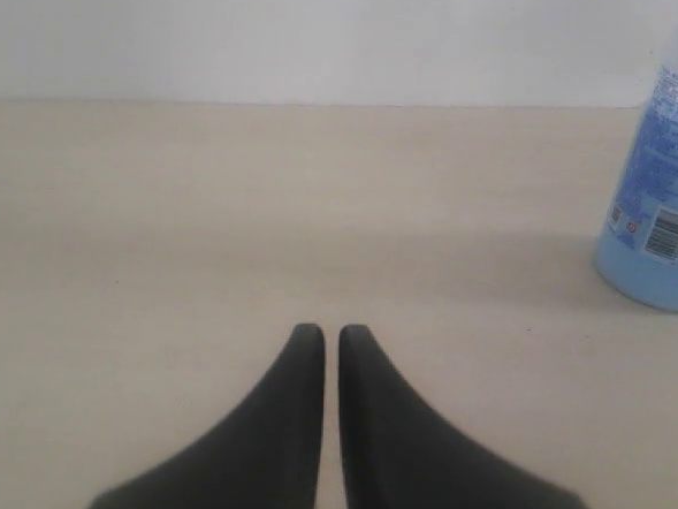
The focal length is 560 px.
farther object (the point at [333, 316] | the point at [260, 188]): the point at [260, 188]
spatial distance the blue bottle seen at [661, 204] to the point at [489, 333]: 13 centimeters
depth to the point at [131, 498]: 6 centimeters
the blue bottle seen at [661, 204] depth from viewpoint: 36 centimeters
